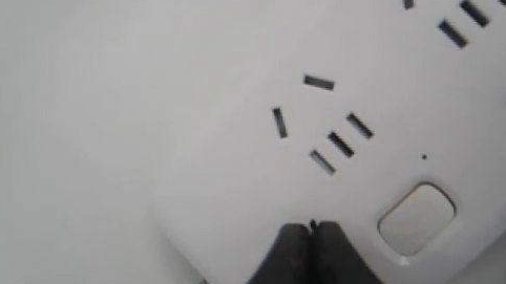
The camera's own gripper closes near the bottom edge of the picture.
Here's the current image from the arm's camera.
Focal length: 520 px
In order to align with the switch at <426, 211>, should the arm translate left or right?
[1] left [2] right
[2] right
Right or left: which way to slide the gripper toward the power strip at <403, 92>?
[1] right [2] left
[1] right
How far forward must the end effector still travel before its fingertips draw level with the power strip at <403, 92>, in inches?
0.4 inches.
